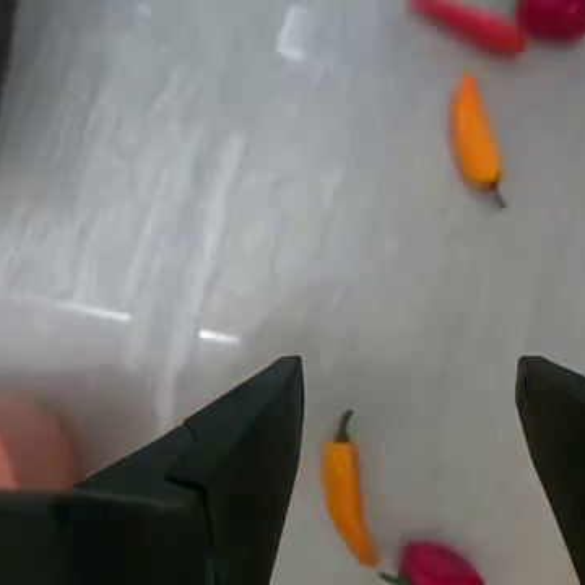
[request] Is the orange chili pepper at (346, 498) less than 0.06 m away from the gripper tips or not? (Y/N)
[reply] N
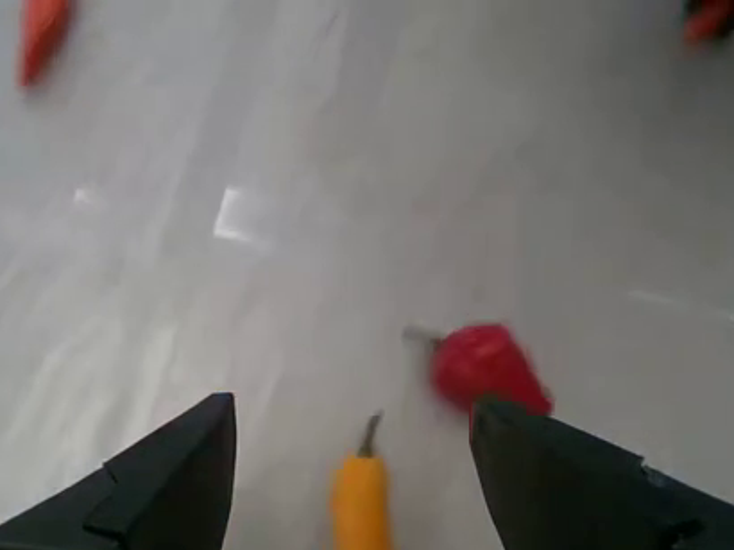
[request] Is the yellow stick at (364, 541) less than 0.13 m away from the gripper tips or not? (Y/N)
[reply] Y
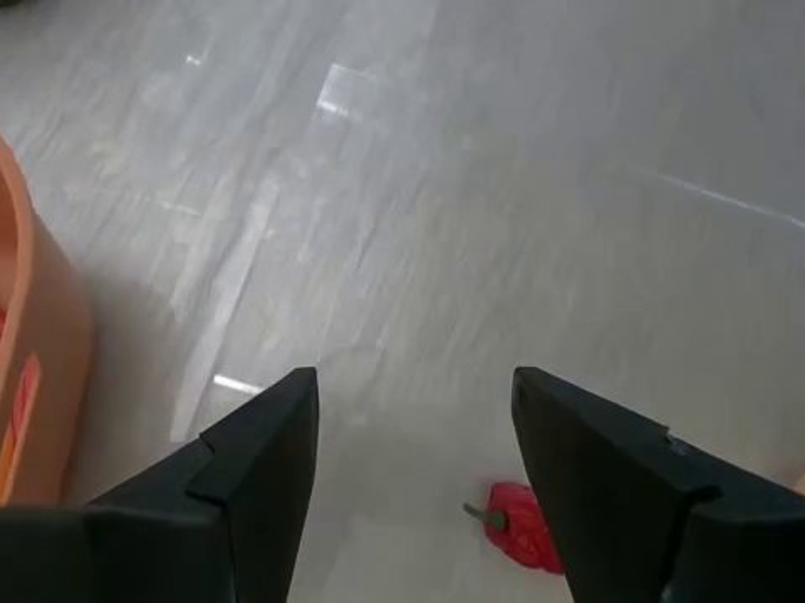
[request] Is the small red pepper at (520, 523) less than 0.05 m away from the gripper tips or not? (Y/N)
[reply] N
